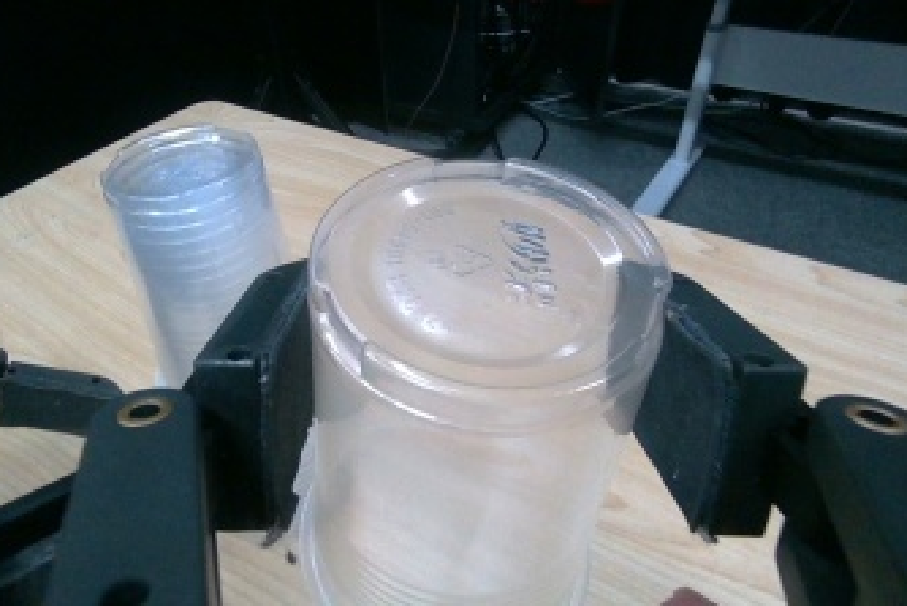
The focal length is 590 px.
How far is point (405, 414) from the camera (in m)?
0.074
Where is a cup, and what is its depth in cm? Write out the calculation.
Pixel: (183, 177)
Endpoints: (132, 270), (278, 228)
Size in pixels = sqrt((278 - 132)**2 + (270 - 228)**2) = 152 px
Physical size ~ 4.9 cm
Depth = focal length * physical size / size in pixels = 590 * 4.9 / 152 = 19.0 cm
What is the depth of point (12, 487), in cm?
30.7
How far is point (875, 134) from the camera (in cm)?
171.0
